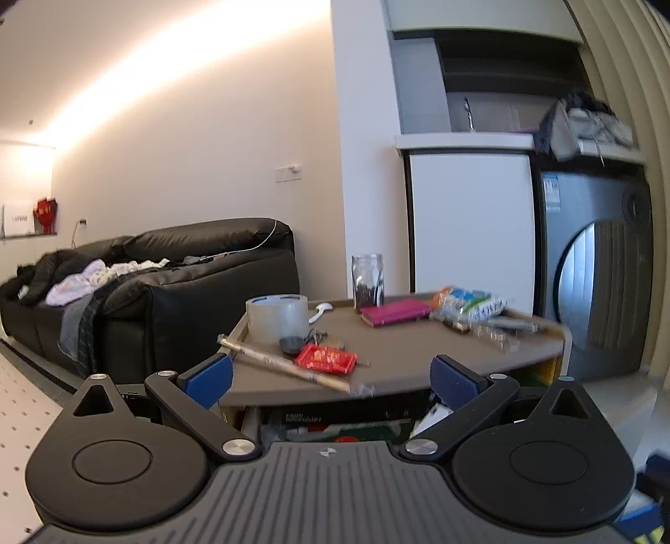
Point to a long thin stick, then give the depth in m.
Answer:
[285,363], 0.308 m

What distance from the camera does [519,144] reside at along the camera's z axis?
878 mm

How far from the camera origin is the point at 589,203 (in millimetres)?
795

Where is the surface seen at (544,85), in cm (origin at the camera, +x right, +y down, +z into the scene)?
(111.3, -101.7, 110.5)

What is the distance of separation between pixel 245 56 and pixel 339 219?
1.39m

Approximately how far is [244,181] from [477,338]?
1.80 m

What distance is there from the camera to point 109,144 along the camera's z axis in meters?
2.21

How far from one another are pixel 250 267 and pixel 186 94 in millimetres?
1726

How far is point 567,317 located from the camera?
0.87m

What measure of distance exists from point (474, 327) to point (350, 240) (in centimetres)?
88.3

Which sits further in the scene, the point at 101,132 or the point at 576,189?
the point at 101,132

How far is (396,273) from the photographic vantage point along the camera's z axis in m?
1.20

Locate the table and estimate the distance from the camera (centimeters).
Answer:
(402, 360), 32.9 centimeters

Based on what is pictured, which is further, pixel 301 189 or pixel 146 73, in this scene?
pixel 146 73

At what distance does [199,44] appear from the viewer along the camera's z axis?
177.8 cm

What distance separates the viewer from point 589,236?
2.647ft

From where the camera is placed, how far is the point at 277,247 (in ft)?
5.27

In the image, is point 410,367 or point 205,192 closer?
point 410,367

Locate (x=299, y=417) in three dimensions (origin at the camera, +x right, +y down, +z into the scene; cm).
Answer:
(-3.6, 15.8, 33.3)
